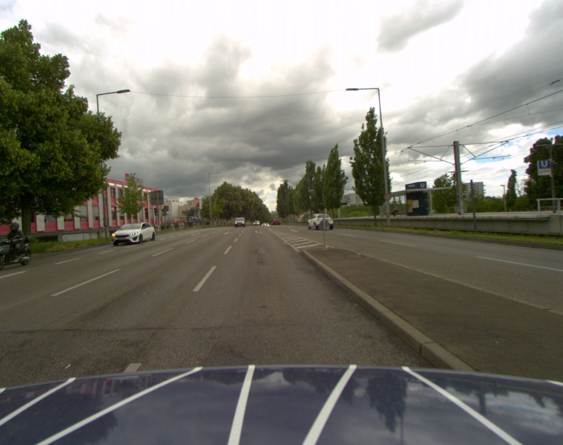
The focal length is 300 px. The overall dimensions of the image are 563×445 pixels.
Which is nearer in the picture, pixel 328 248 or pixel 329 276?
pixel 329 276

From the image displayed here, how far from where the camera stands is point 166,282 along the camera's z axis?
7.59 m

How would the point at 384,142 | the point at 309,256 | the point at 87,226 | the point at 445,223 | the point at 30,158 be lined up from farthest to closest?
the point at 87,226
the point at 445,223
the point at 384,142
the point at 30,158
the point at 309,256

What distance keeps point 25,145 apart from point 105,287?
37.0ft

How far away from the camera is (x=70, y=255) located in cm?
1459

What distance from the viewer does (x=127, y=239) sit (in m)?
17.8

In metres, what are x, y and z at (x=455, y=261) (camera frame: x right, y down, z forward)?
(5.34, 1.19, 9.95)

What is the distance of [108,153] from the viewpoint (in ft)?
56.7

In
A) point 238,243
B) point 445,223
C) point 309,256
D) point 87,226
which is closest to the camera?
point 309,256

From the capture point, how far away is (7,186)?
12.0m

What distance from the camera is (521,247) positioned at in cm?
1230

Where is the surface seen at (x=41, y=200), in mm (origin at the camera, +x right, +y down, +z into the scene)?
(-13391, -1208, 15368)

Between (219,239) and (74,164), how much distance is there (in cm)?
1025

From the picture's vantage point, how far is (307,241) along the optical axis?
58.3ft

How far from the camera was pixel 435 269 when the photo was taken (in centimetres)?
865

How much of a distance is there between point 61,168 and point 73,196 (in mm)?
4073

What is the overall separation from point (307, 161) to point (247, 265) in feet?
136

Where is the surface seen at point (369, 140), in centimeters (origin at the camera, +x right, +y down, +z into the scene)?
(767, -731, 2740)

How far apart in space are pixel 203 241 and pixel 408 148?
19.5m

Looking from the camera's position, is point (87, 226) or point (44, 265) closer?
point (44, 265)

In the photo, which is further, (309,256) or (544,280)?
(309,256)

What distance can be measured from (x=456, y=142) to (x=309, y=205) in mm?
23544

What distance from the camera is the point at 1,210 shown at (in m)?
13.4
